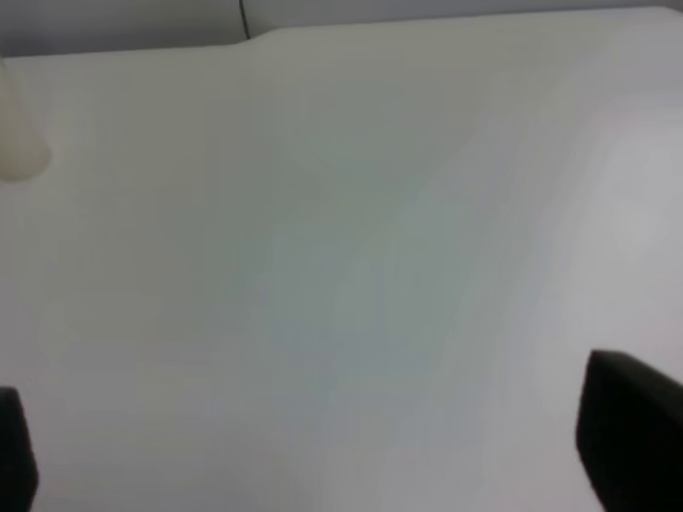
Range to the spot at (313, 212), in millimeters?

Approximately 426 millimeters.

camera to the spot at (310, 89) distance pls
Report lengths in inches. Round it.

Approximately 20 inches.

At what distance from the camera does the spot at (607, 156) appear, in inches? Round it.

Approximately 18 inches.

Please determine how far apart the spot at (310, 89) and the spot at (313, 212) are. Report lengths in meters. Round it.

Approximately 0.13 meters.

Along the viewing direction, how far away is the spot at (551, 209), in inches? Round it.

Approximately 16 inches.

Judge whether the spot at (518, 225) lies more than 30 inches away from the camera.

No.

